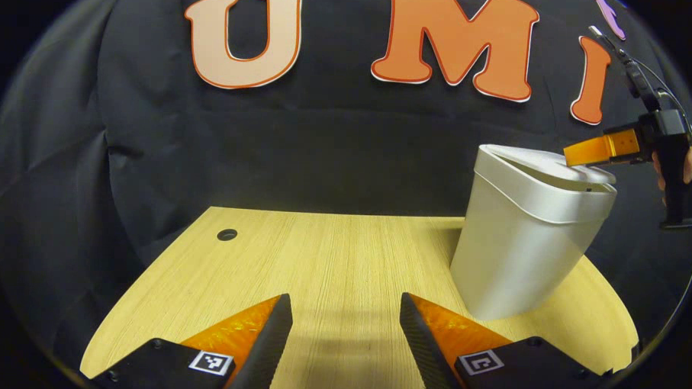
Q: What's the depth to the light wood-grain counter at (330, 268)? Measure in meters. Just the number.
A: 0.456
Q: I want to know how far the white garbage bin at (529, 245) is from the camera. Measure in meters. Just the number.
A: 0.248
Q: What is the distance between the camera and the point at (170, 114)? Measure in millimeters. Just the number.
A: 498
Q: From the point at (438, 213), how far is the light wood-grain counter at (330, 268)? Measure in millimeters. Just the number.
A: 326
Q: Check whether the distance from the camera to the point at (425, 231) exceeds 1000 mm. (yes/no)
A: No.
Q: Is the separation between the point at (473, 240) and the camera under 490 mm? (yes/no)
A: Yes.
